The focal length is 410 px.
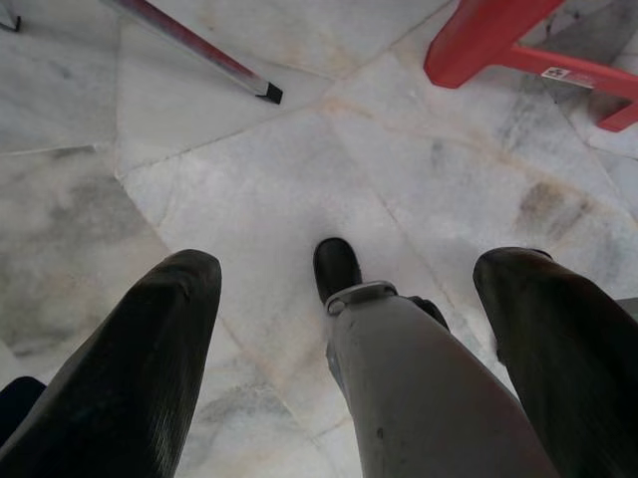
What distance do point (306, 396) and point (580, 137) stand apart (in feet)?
1.97

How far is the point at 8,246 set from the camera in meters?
0.63

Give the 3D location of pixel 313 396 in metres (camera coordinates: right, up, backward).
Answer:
(-0.014, -0.253, -0.648)

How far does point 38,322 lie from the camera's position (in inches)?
25.10

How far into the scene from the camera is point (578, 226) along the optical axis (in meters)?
0.65

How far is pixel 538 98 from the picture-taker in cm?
63.4

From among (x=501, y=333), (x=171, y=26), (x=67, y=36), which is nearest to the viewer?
(x=501, y=333)

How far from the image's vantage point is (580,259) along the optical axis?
652 millimetres

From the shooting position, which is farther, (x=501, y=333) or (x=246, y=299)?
(x=246, y=299)

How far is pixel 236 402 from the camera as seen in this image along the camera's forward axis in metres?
0.65

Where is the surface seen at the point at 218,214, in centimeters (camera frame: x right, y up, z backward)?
(-16.1, 3.7, -63.2)

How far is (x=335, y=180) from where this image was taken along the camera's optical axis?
634 millimetres

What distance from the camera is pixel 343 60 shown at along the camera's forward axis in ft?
2.05

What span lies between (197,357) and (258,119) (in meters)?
0.59

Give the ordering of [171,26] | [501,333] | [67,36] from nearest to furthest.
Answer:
[501,333]
[171,26]
[67,36]

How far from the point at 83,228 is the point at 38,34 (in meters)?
0.30

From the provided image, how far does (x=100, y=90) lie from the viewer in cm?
61.9

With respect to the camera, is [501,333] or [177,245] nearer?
[501,333]

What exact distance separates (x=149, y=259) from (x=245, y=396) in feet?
0.87

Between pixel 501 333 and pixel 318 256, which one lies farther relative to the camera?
pixel 318 256

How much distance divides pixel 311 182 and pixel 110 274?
0.35m

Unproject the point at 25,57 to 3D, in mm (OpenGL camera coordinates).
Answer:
(-454, 278, -619)

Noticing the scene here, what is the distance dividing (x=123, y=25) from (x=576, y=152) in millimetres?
733
